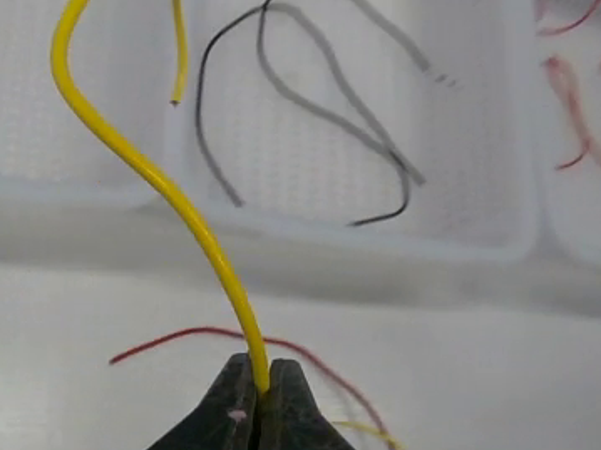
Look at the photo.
<question>How far into the scene is point (528, 138), counting from the camera? Reply in plain English.</question>
<answer>Point (528, 138) sits 508 mm from the camera.</answer>
<question>Estimate the distance that separates point (357, 139) and point (494, 343). Reply in plain English.</question>
<answer>Measured point to point, point (357, 139) and point (494, 343) are 216 mm apart.</answer>
<question>When you look at this photo, can you tell me which of the two, point (457, 296) or point (37, 273), is positioned farther away from the camera that took it? Reply in plain English.</question>
<answer>Of the pair point (457, 296) and point (37, 273), the one farther out is point (457, 296).</answer>
<question>From the camera, how far is point (494, 343)? Reply in plain English.</question>
<answer>The depth at point (494, 343) is 569 mm.</answer>
